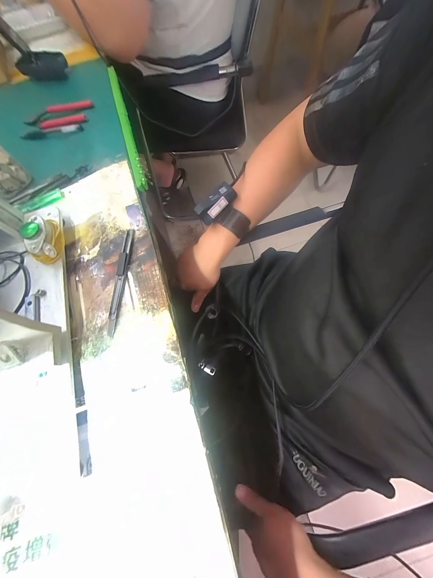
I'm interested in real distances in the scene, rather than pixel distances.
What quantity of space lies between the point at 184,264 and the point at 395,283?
1.101ft

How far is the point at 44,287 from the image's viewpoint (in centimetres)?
26.5

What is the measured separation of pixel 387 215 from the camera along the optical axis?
194mm

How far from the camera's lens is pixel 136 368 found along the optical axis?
0.242 meters

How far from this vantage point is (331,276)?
228 millimetres

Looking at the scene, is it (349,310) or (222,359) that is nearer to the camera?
(349,310)

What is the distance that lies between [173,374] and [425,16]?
381mm

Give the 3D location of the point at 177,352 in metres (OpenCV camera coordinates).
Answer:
(-0.045, 0.072, 0.243)

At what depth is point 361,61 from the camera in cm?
22.7

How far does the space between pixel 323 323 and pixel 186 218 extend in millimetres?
1074

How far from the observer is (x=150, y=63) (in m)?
0.564

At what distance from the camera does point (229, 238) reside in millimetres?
369

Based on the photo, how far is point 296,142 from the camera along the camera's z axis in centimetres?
32.2

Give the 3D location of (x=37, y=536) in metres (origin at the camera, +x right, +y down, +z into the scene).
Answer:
(-0.167, 0.231, 0.198)

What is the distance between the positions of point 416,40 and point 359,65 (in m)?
0.067

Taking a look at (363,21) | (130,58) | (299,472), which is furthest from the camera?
(363,21)

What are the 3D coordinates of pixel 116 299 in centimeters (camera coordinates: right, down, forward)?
(-12.5, 1.3, 26.6)

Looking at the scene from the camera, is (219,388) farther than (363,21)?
No

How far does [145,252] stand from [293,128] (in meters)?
0.283

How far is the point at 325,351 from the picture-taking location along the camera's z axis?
0.738ft

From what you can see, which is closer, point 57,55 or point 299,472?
point 299,472

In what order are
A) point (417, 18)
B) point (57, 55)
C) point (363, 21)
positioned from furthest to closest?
point (363, 21) → point (57, 55) → point (417, 18)

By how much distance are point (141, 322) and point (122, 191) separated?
0.203m
